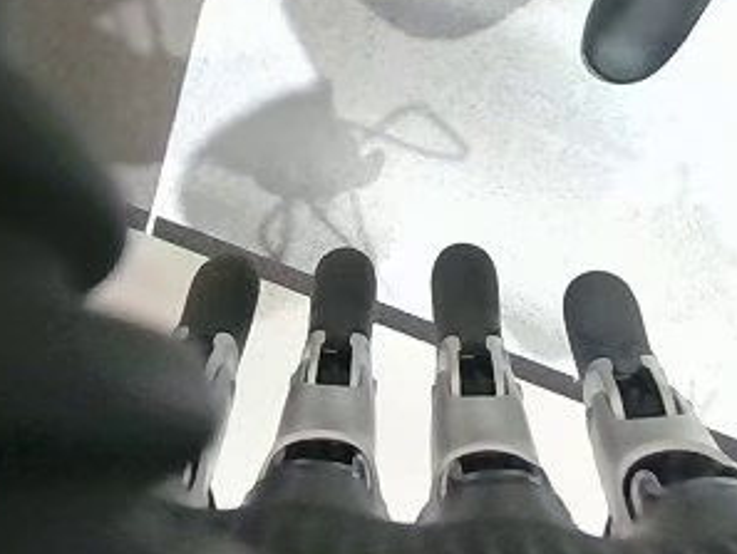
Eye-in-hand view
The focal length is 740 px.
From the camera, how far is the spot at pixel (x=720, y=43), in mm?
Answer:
That's 522 millimeters.
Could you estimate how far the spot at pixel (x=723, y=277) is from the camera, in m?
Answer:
It's 0.552 meters away.
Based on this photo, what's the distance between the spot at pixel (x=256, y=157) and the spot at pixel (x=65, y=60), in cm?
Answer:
Estimated: 17.8 centimeters.
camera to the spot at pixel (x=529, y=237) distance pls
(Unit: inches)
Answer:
It's 22.4 inches away.
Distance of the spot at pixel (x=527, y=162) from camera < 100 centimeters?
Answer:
Yes
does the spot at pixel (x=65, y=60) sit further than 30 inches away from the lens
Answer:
No
